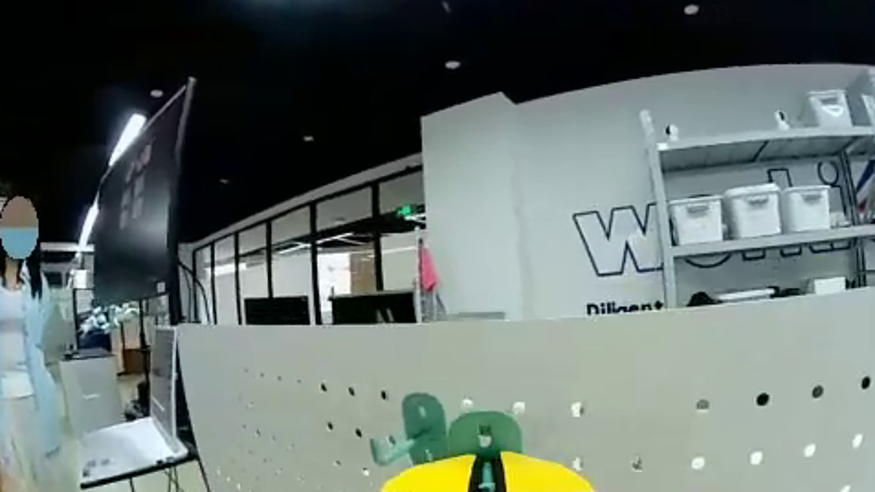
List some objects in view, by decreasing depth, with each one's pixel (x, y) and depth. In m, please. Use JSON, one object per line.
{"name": "black computer monitor", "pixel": [380, 307], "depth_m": 3.338}
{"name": "black computer monitor", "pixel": [281, 309], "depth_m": 3.187}
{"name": "gray metal shelf", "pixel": [740, 149], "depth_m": 1.781}
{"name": "white storage bin", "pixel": [696, 219], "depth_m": 1.756}
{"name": "white storage bin", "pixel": [753, 212], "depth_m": 1.601}

